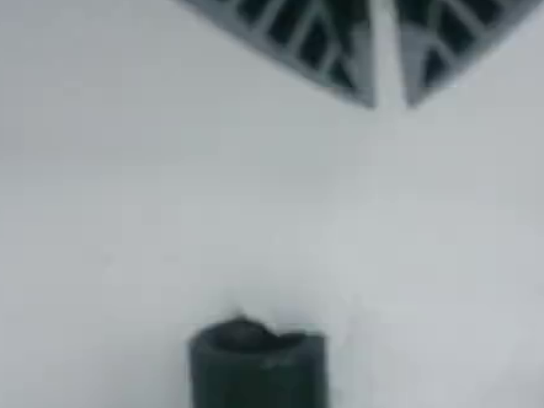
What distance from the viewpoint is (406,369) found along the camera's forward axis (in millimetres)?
151

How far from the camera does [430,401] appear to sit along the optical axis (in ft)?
0.49

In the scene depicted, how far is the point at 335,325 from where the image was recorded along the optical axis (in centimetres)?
15.5

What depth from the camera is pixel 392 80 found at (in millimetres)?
173

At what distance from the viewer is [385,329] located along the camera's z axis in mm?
154

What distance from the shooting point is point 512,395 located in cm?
14.7

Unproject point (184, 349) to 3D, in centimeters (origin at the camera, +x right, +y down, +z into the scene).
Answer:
(-2.4, 4.1, 15.6)

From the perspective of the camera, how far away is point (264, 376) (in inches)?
5.03

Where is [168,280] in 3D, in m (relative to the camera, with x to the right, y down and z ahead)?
(-0.030, 0.022, 0.161)

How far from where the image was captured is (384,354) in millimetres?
152

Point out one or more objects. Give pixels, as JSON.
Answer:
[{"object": "black sleeve", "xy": [255, 407]}]
